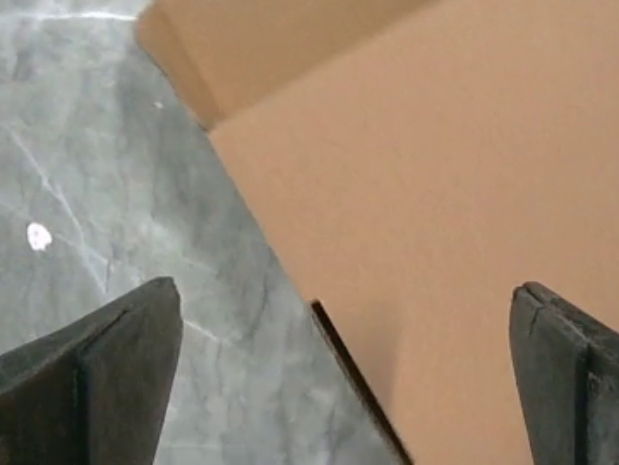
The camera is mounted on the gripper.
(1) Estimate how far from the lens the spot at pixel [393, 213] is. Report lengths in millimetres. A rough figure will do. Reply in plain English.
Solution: 203 mm, roughly.
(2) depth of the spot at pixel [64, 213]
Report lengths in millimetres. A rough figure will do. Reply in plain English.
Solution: About 270 mm.
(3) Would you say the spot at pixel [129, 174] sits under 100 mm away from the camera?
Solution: Nope
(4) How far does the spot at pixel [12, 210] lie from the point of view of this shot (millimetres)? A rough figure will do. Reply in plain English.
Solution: Roughly 271 mm.
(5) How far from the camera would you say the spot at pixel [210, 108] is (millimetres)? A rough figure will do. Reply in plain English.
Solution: The camera is 245 mm from the spot at pixel [210, 108].
